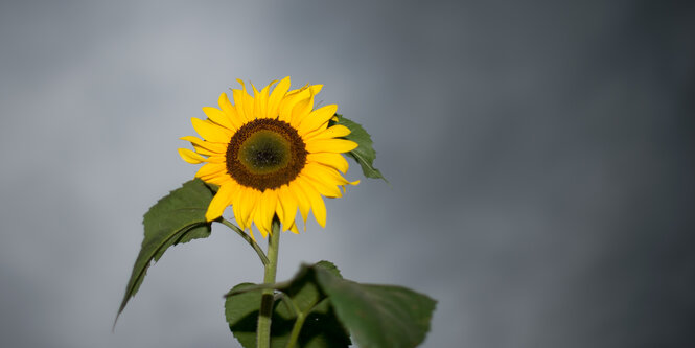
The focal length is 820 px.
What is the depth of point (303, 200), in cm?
74.0
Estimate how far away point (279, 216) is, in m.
0.729
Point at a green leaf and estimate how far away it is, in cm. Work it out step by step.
Position in the image: (170, 228)
Opposite edges: (114, 324), (204, 183)
Apparent size = √((204 − 114)² + (324 − 183)²) = 167 px
Physical size ≈ 14.8 cm
Distance = focal length × physical size / apparent size = 820 × 14.8 / 167 = 72.7 cm
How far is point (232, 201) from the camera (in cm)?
74.2
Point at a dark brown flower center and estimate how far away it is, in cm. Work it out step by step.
Position in the image: (265, 154)
Opposite edges: (227, 162), (305, 146)
Apparent size = √((305 − 227)² + (162 − 146)²) = 80 px
Physical size ≈ 7.3 cm
Distance = focal length × physical size / apparent size = 820 × 7.3 / 80 = 74.8 cm
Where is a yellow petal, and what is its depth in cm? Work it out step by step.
Position in the image: (330, 145)
Opposite edges: (306, 145), (356, 145)
Apparent size = 356 − 306 = 50 px
Physical size ≈ 4.6 cm
Distance = focal length × physical size / apparent size = 820 × 4.6 / 50 = 75.4 cm
